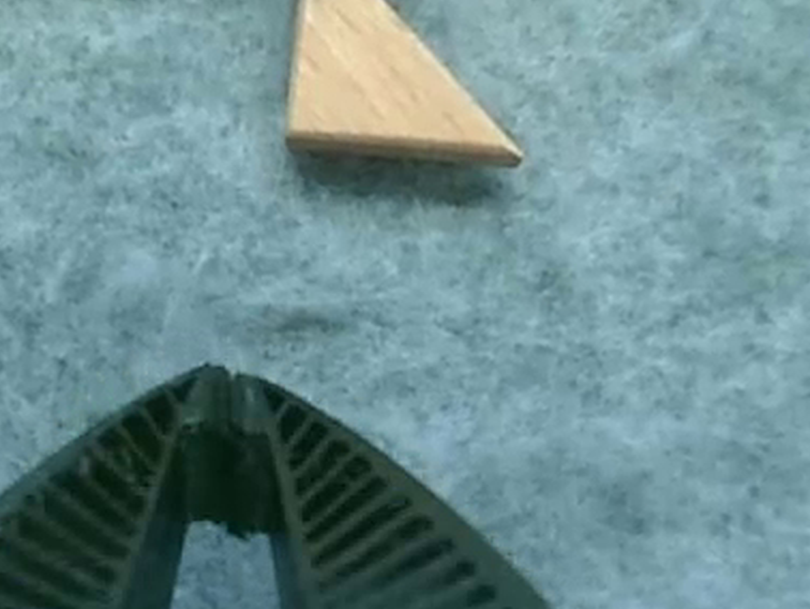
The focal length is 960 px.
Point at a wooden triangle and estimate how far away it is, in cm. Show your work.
Pixel: (369, 80)
Edges: (299, 148), (419, 39)
Apparent span = √((419 − 299)² + (148 − 39)²) = 162 px
True span ≈ 2.5 cm
Distance = focal length × true span / apparent span = 960 × 2.5 / 162 = 14.8 cm
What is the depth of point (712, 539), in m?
0.139
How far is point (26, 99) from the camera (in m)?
0.154
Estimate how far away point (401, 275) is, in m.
0.147
